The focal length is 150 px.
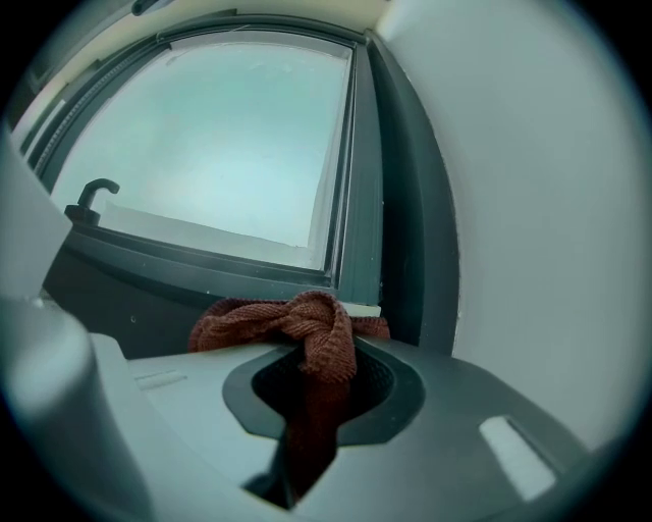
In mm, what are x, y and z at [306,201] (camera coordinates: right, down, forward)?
(-25, -70, 193)

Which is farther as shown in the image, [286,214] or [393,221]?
[286,214]

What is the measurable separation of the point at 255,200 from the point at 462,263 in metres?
0.221

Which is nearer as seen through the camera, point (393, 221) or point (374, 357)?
point (374, 357)

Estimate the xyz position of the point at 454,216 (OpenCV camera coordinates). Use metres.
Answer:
(0.107, -0.032, 0.103)

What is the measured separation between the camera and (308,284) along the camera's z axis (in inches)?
4.23

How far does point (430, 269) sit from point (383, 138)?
140mm

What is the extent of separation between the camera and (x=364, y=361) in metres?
0.071

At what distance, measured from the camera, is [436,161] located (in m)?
0.111

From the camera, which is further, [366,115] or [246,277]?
[366,115]

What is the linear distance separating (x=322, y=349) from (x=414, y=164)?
0.502 feet

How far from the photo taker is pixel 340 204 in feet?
0.420

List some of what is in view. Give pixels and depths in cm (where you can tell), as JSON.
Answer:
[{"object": "rust-red cloth", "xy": [305, 326], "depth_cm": 7.6}, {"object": "white wall", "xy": [529, 204]}]

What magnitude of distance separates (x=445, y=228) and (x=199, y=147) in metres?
0.315

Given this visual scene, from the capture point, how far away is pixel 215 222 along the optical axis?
6.24 inches

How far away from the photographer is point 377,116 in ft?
0.456

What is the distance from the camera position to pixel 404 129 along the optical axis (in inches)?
4.81

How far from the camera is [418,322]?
0.271ft
